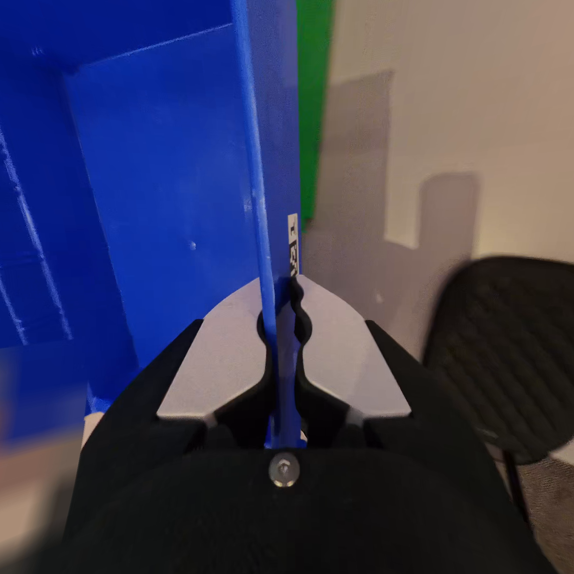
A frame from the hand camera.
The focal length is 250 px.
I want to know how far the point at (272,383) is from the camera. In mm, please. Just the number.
79
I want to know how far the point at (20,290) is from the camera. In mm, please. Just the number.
171
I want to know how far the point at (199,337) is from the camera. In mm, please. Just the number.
88
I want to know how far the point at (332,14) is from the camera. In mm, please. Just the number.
283
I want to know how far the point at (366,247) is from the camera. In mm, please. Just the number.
300
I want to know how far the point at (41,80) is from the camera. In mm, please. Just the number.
175
